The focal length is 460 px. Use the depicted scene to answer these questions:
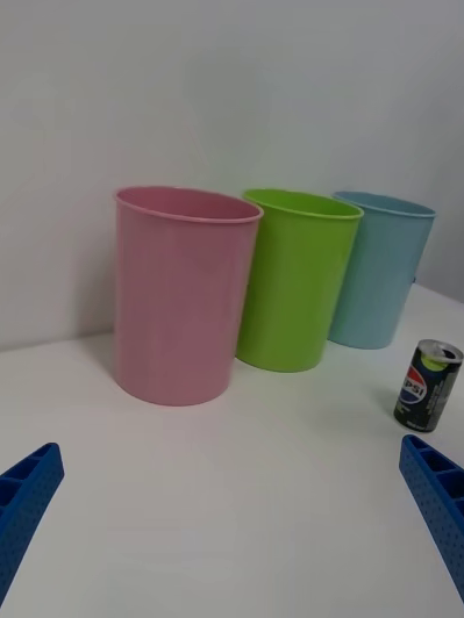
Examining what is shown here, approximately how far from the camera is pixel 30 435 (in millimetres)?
434

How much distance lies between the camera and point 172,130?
1.896 feet

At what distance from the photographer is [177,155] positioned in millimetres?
594

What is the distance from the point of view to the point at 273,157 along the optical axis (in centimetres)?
68.5

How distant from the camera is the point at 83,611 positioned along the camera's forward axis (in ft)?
0.959

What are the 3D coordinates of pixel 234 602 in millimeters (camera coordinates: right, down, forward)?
(2, 205, 310)

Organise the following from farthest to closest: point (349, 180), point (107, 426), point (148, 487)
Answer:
point (349, 180) → point (107, 426) → point (148, 487)

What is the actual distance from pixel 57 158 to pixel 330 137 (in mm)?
431

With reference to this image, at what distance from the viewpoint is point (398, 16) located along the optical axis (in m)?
0.719

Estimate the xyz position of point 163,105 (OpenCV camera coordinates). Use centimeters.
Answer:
(-8.3, -24.6, 55.9)

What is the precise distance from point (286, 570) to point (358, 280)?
42.1 centimetres

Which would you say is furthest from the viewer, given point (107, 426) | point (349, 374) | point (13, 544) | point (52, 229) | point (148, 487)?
point (349, 374)

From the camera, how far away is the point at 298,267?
55.2 cm

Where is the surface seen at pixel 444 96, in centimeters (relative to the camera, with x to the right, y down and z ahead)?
(40.4, -40.3, 87.2)

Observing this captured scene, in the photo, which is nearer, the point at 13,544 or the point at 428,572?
the point at 13,544

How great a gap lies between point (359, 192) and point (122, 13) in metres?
0.472

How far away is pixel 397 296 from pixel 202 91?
0.389 metres

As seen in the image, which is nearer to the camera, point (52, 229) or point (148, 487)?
point (148, 487)

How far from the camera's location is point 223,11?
1.822ft

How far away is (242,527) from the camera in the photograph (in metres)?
0.369

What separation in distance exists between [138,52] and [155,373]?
0.359 meters

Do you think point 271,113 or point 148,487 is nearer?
point 148,487

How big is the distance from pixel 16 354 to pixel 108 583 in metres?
0.336
